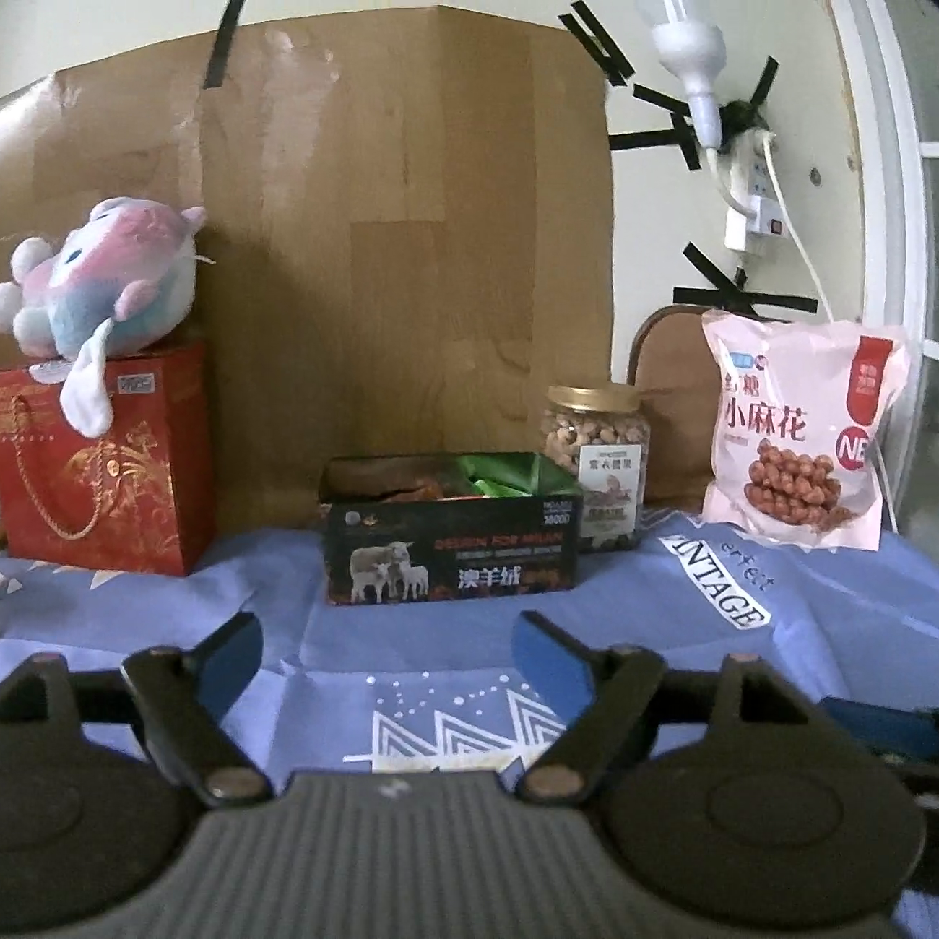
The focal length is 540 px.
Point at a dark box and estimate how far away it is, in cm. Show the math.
Position in the image: (446, 526)
Endpoints: (323, 532), (579, 522)
Size in pixels = √((579 − 323)² + (532 − 522)²) = 256 px
True size ≈ 19.3 cm
Depth = focal length × true size / size in pixels = 540 × 19.3 / 256 = 40.7 cm
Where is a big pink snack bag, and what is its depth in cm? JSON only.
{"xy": [807, 396], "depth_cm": 39.4}
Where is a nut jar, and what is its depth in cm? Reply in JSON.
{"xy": [595, 432], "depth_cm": 45.3}
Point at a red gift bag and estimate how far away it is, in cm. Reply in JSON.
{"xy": [126, 500], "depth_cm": 42.0}
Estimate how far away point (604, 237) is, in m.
0.46
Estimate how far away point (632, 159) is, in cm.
43.3
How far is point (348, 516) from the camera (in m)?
0.38
